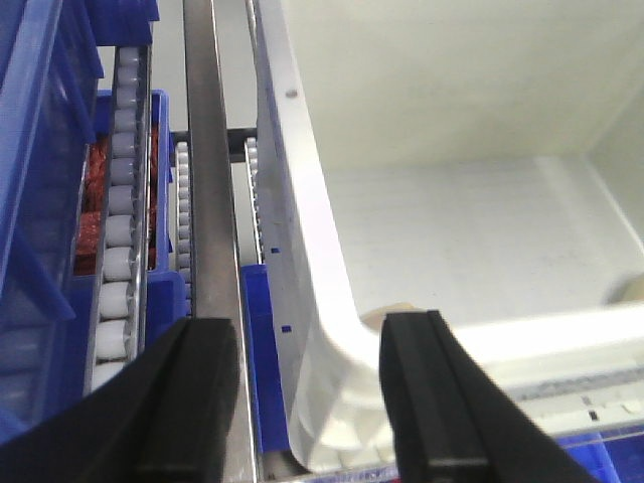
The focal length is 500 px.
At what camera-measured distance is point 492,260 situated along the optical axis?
0.461m

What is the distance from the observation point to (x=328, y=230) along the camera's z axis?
0.203 metres

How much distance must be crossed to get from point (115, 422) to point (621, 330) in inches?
7.27

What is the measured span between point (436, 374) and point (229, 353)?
0.043 meters

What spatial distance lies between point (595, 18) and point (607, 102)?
0.112 meters

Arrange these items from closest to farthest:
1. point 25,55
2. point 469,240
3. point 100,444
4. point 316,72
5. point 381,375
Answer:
point 100,444 → point 381,375 → point 25,55 → point 316,72 → point 469,240

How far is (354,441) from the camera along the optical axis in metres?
0.277

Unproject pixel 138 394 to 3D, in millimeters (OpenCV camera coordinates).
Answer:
(-28, 28, 82)

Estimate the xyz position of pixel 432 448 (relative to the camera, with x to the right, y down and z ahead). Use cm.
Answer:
(1.8, 3.4, 7.5)

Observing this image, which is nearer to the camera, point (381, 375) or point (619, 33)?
point (381, 375)

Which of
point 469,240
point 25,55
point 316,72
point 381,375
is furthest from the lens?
point 469,240

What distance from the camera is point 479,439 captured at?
2.97 inches

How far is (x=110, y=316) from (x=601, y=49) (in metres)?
0.477

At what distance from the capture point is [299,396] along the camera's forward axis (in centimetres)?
27.5

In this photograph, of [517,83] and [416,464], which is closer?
[416,464]

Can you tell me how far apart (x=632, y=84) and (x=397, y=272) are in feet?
0.934

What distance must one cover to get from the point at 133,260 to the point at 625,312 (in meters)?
0.376

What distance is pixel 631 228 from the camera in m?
0.499

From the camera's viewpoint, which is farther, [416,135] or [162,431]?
[416,135]

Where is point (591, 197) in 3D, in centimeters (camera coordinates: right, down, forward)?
(29.2, -2.4, 51.8)

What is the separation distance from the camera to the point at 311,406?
0.829ft

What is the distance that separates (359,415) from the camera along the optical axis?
23.6 cm

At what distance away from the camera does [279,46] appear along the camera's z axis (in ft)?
0.886
